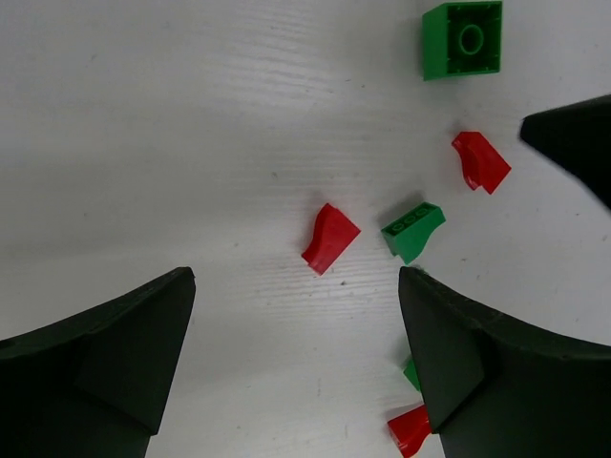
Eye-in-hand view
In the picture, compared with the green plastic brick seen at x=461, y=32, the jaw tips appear lower.
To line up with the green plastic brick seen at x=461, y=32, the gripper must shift right.
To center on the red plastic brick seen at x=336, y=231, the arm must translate right.
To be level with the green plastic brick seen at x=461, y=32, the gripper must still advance 0.10 meters.
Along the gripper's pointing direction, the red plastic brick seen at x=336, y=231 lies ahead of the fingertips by 0.04 meters.
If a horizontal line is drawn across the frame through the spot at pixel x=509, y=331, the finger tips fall above it.
